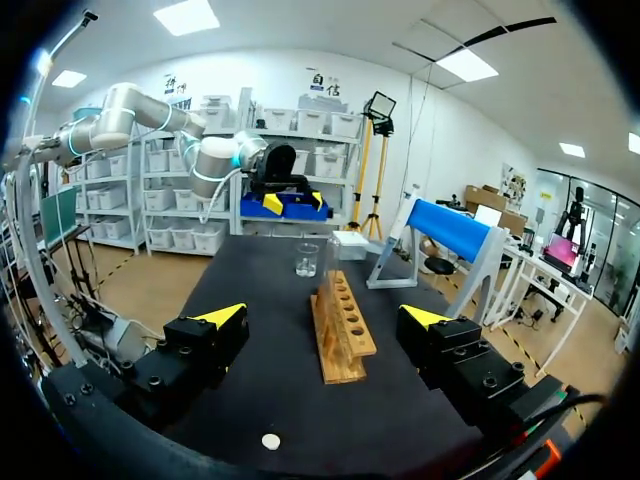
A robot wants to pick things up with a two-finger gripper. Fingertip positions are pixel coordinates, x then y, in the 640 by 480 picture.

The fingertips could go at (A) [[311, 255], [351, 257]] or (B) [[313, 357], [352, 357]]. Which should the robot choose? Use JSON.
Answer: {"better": "A", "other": "finger_hits_object"}

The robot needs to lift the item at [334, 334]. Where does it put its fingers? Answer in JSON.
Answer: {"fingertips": [[314, 257], [351, 256]]}

